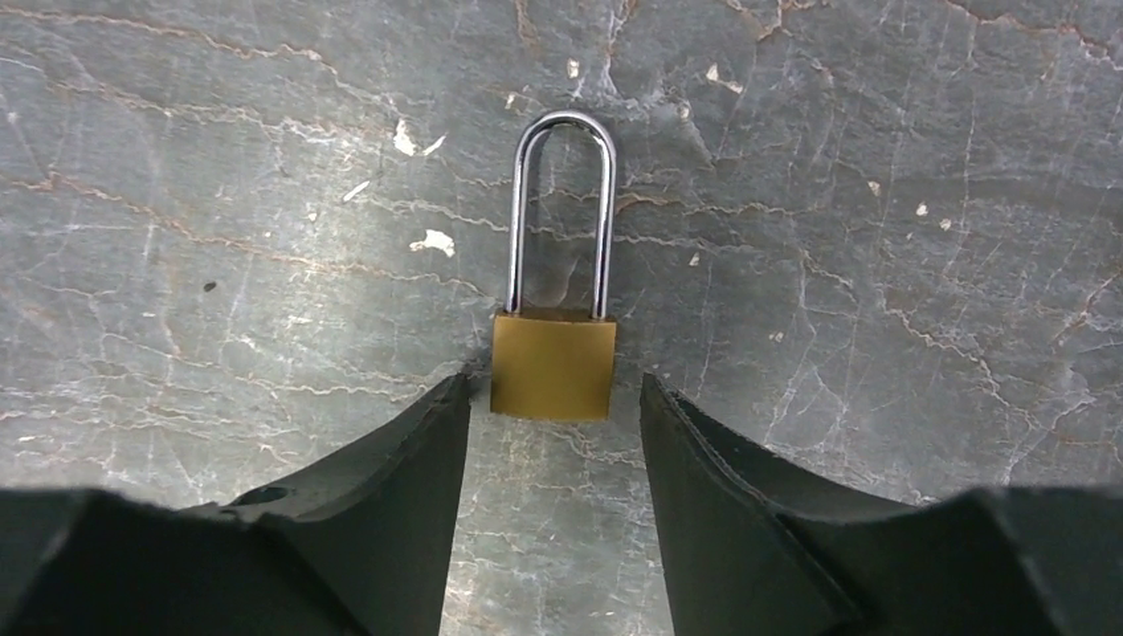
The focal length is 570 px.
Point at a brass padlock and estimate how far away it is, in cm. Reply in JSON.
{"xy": [555, 343], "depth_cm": 13.7}
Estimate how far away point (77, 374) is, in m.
0.15
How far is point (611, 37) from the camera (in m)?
0.13
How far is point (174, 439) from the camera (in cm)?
16.1
